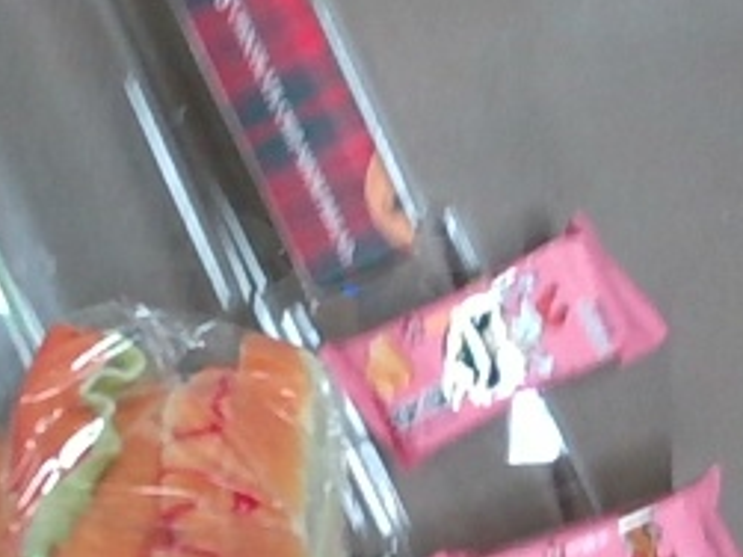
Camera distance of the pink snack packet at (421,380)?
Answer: approximately 43.3 centimetres
